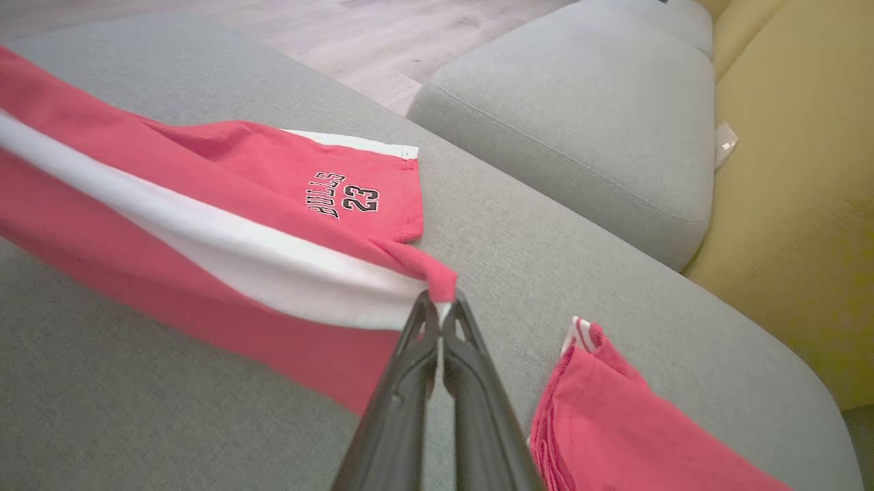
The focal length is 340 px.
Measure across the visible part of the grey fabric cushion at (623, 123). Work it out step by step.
True size ≈ 50.4 cm
Edge pixels: (485, 45), (712, 174)
Apparent size = sqrt((712 - 485)^2 + (174 - 45)^2) = 261 px
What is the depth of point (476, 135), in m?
0.574
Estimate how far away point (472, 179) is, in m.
0.382
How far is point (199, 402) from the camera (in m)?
0.199
